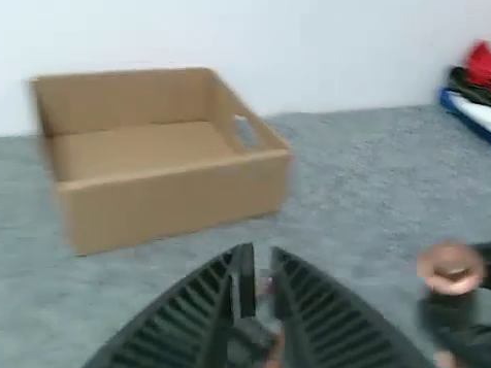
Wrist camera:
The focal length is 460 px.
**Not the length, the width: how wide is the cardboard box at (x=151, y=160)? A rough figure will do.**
I'd say 8 in.

